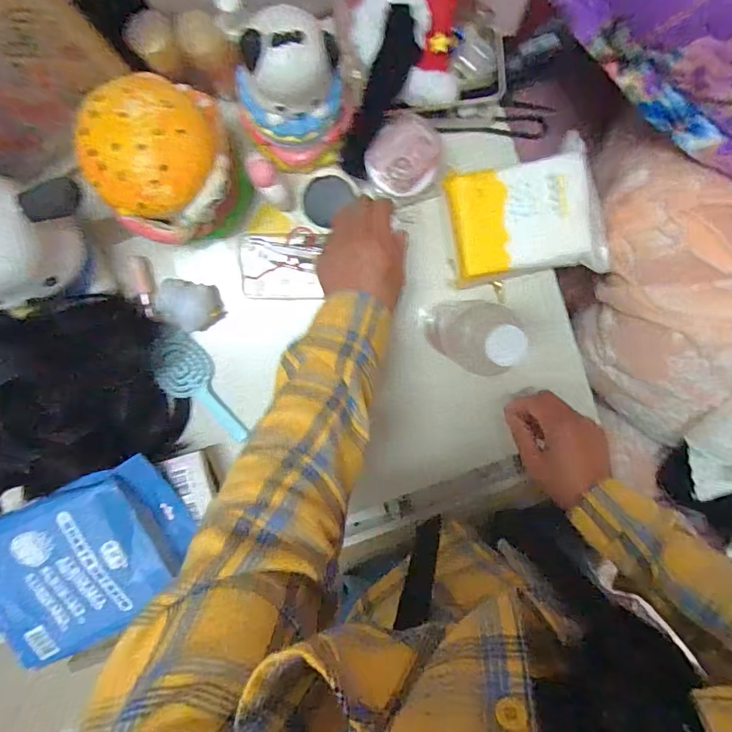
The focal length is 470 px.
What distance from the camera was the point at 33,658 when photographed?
50.6cm

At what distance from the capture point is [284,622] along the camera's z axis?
271 mm

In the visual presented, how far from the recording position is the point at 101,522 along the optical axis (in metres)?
0.479

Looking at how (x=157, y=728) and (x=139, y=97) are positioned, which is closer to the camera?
(x=157, y=728)

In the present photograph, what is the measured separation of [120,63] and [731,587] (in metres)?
0.664

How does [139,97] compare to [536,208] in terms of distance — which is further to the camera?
[536,208]

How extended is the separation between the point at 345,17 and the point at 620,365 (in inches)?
18.72

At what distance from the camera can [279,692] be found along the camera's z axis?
22.0 centimetres

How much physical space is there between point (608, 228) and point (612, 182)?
0.211 feet

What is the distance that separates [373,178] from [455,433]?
0.321 metres

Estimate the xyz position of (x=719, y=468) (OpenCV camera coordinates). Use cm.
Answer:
(43.1, 12.5, 57.8)

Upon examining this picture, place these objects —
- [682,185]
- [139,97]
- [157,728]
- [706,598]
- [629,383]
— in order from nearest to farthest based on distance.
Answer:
[157,728]
[706,598]
[139,97]
[682,185]
[629,383]

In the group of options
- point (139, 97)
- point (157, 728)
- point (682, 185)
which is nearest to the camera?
point (157, 728)

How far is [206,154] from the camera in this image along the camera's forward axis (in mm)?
418

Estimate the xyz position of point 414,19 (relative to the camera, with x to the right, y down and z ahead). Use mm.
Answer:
(44, -316, 432)

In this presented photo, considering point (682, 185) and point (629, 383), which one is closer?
point (682, 185)

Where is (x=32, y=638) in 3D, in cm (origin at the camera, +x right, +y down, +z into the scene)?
(-34.5, 28.3, 49.1)

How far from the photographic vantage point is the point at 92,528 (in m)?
0.476

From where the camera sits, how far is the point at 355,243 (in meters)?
0.445

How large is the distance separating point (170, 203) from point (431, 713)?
414 mm

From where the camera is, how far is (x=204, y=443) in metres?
0.580

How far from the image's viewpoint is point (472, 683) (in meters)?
0.204

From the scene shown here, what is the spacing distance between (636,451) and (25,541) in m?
0.748
